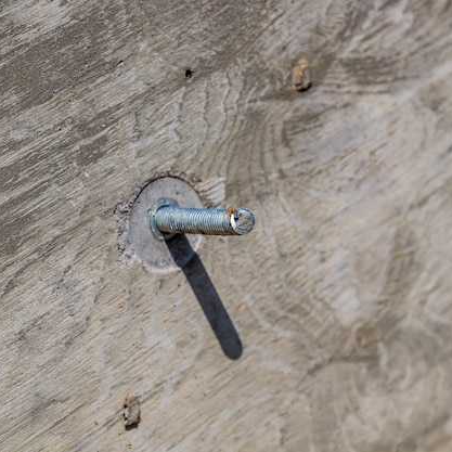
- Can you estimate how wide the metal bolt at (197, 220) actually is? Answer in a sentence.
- I'd put it at 0.010 metres.
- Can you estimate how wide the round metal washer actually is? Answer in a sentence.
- I'd put it at 0.040 metres.
